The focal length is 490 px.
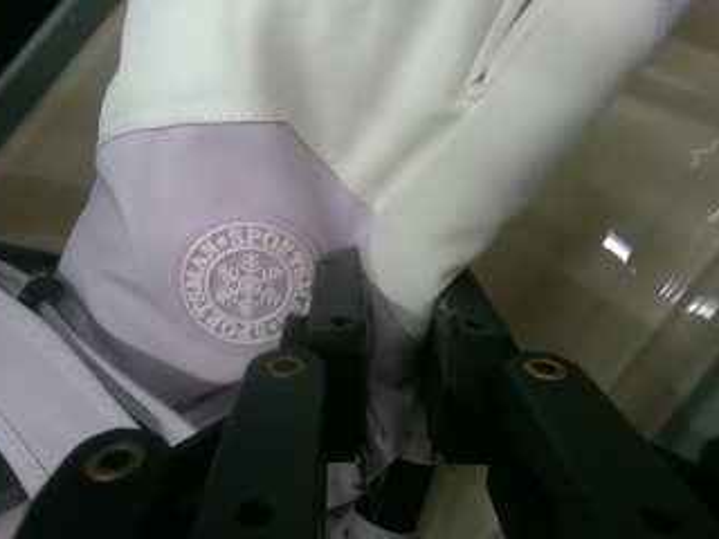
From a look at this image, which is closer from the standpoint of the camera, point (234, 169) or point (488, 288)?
point (234, 169)

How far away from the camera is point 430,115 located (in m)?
0.087

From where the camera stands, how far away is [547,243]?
0.536 ft

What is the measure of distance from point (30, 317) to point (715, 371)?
168mm

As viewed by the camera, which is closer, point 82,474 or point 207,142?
point 82,474

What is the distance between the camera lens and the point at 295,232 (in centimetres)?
8.9

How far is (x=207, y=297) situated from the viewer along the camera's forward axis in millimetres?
89

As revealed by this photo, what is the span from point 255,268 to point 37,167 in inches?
4.81

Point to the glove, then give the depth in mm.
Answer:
(234, 178), 85 mm

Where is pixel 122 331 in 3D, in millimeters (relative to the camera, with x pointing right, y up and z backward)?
(-46, -12, -92)

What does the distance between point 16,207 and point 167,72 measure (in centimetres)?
11.6

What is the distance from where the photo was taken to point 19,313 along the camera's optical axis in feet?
0.293

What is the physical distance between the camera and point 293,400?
2.44 inches

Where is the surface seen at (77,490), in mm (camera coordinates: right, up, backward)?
(-30, -24, -50)

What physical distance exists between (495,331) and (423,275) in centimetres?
1.8

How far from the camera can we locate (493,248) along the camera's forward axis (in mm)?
169

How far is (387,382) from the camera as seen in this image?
0.300 feet

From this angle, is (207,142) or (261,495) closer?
(261,495)
